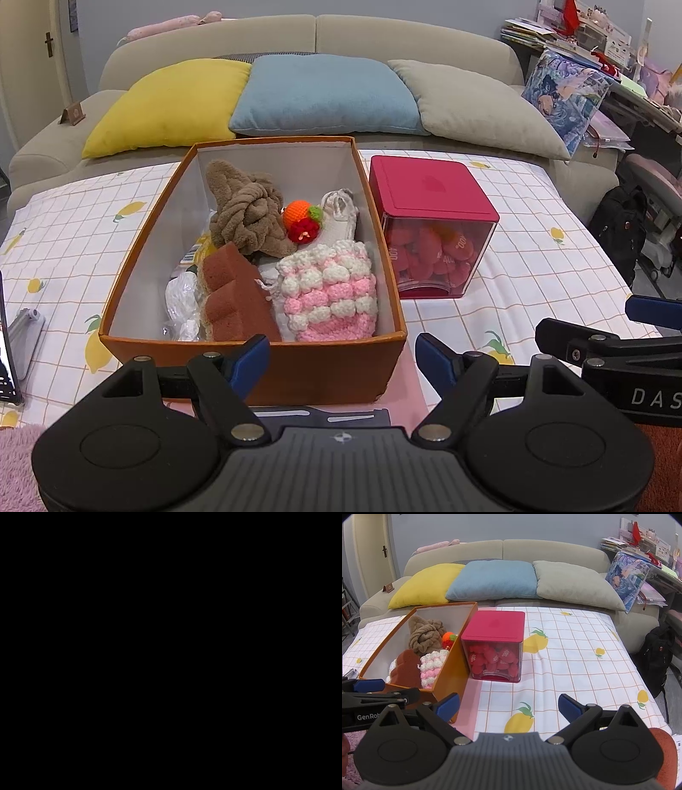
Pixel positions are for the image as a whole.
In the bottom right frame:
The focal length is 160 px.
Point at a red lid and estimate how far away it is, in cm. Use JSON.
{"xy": [494, 625], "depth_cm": 31.9}
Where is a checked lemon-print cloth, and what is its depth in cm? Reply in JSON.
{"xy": [576, 662], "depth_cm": 39.6}
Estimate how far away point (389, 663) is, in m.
0.322
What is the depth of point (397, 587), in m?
0.907
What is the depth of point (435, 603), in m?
0.667
